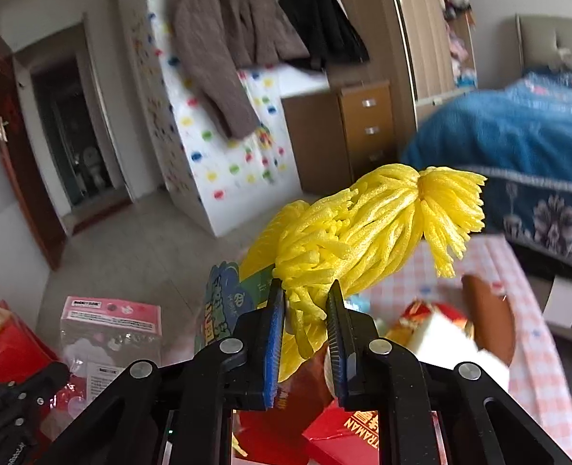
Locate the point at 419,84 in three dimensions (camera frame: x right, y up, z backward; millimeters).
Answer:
(708, 789, -1323)

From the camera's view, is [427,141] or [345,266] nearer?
[345,266]

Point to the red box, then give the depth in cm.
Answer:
[351, 442], 17.0 cm

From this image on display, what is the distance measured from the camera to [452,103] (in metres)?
0.454

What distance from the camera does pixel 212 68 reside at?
1116 millimetres

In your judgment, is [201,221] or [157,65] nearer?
[157,65]

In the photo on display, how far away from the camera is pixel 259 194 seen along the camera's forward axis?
5.341 feet

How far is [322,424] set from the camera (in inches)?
7.05

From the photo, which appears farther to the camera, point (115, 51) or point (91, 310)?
point (115, 51)

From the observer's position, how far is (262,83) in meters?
1.449

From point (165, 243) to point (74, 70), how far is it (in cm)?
283.2

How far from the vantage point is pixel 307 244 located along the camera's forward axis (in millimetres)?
118

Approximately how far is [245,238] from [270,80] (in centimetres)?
86.9

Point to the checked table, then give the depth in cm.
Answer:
(535, 351), 20.4 cm

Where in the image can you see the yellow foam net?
[368, 227]

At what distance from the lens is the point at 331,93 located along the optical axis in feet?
4.095

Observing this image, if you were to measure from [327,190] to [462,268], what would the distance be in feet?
4.275

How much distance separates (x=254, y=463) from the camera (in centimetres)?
20.0

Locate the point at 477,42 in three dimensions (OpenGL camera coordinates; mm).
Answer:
(1533, 1526, -1639)

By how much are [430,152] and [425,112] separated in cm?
119.8
